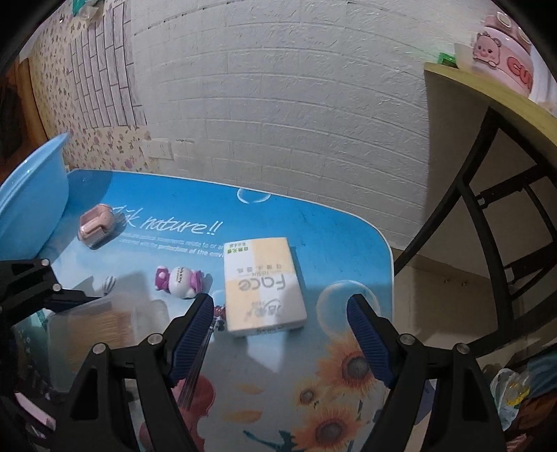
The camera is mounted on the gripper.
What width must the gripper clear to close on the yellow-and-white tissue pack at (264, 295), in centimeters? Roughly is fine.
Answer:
5 cm
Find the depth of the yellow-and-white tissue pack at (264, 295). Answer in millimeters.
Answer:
123 mm
